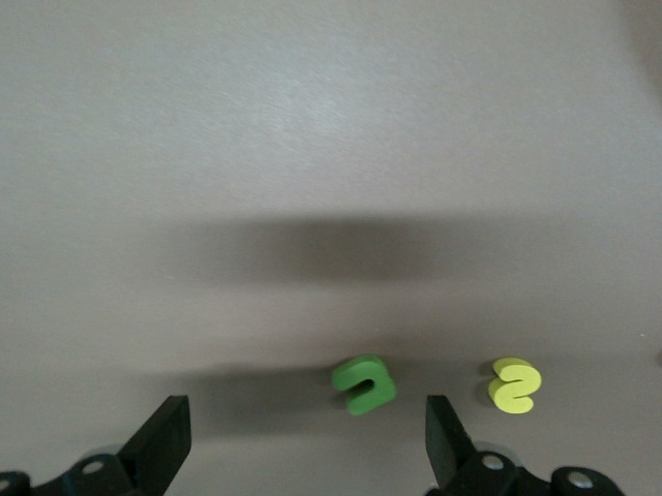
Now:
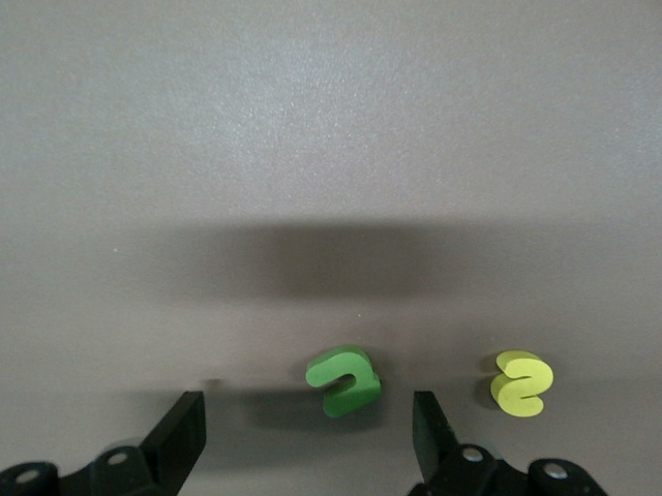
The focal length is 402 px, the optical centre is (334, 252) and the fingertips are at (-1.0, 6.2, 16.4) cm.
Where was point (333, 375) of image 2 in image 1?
[355, 380]
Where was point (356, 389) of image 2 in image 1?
[374, 392]
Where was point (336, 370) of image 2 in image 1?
[358, 376]
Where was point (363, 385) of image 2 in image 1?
[381, 389]
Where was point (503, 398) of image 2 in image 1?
[498, 398]
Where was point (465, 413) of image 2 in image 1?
[467, 411]
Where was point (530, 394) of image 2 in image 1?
[521, 394]
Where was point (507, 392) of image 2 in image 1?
[502, 393]
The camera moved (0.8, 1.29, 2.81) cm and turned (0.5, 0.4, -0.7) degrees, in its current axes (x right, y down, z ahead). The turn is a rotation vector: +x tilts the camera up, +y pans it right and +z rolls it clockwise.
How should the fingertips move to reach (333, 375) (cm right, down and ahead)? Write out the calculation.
Match in image 1: (355, 380)
Lens distortion: small
Corrected for the turn = (355, 380) rotated by (-0.5, -0.4, 0.7) degrees = (351, 384)
Disparity in x = 351 - 333 = 18 px
Pixels from centre = 351 - 334 = 17 px
Depth = (focal length × move right - pixels from centre × move ahead) / disparity = (402 × 0.8 - 17 × 2.81) / 18 = (321.6 - 47.77) / 18 = 273.83 / 18 = 15.2 cm
Right of the camera = (x - centre x) × depth / focal length = (333 - 334) × 15.2 / 402 = 0.0 cm
Down from the camera = (y - centre y) × depth / focal length = (375 - 252) × 15.2 / 402 = 4.7 cm
From the fingertips = (right, down, depth) - fingertips = (0.0, 4.7, 15.2) - (-1.0, 6.2, 16.4) = (1.0, -1.5, -1.2) cm
If I closed now, would that point be between the fingertips? maybe
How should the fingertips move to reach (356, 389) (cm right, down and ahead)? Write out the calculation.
Match in image 1: (374, 392)
Lens distortion: small
Corrected for the turn = (374, 392) rotated by (-0.5, -0.4, 0.7) degrees = (370, 396)
Disparity in x = 370 - 356 = 14 px
Pixels from centre = 370 - 334 = 36 px
Depth = (focal length × move right - pixels from centre × move ahead) / disparity = (402 × 0.8 - 36 × 2.81) / 14 = (321.6 - 101.16) / 14 = 220.44 / 14 = 15.7 cm
Right of the camera = (x - centre x) × depth / focal length = (356 - 334) × 15.7 / 402 = 0.9 cm
Down from the camera = (y - centre y) × depth / focal length = (389 - 252) × 15.7 / 402 = 5.4 cm
From the fingertips = (right, down, depth) - fingertips = (0.9, 5.4, 15.7) - (-1.0, 6.2, 16.4) = (1.9, -0.8, -0.7) cm
If I closed now, would that point be between the fingertips? yes
